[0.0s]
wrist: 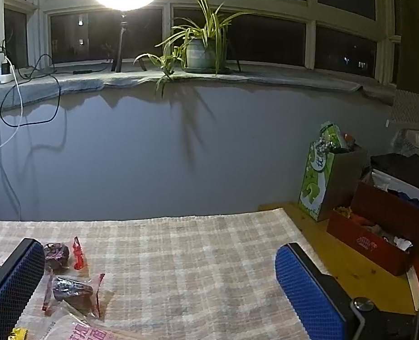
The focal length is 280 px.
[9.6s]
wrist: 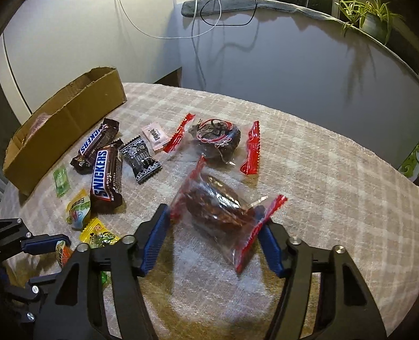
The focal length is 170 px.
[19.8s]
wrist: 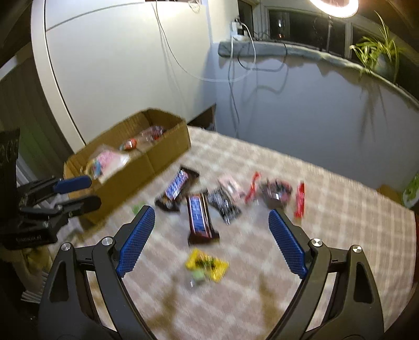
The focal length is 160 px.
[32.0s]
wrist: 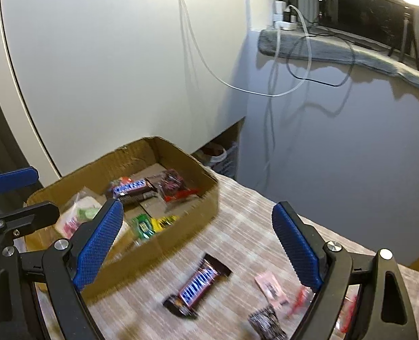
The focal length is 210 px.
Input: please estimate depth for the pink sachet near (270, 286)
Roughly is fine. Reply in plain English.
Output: 208 millimetres, roughly.
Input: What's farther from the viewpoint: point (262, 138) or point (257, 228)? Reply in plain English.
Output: That would be point (262, 138).
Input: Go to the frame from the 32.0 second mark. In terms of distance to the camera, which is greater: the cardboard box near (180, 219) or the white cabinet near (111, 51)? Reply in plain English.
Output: The white cabinet, by depth.
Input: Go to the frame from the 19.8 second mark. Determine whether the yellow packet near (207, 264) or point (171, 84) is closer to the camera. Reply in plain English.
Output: The yellow packet near (207, 264) is in front.
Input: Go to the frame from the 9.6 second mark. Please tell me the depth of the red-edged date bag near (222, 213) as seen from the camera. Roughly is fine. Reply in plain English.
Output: 94 millimetres from the camera.
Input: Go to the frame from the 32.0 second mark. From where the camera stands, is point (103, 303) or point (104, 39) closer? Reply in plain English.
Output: That would be point (103, 303).
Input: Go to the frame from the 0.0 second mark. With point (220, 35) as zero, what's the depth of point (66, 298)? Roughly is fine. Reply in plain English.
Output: That's about -474 millimetres.
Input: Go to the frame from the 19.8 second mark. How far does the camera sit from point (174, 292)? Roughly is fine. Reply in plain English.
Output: The camera is 145 millimetres from point (174, 292).
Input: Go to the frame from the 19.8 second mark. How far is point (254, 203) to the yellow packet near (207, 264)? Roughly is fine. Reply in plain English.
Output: I'd say 113 millimetres.
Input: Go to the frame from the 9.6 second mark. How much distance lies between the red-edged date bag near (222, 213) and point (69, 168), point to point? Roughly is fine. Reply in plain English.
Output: Straight line: 209 millimetres.
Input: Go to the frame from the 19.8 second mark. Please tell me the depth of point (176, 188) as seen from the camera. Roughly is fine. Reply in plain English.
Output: Roughly 240 millimetres.
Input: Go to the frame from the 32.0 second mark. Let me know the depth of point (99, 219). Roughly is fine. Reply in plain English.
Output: It's about 87 millimetres away.
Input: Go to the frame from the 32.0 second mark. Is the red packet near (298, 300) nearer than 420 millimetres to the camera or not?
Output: Yes.
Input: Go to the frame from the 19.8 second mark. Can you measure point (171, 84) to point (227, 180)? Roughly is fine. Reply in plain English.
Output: Just about 442 millimetres.
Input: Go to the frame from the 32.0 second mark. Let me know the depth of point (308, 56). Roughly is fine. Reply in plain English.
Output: Roughly 465 millimetres.
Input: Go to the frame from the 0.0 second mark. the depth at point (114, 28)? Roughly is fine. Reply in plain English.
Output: 1327 millimetres, roughly.
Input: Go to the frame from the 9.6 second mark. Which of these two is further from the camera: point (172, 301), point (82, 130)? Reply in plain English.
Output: Point (82, 130) is more distant.
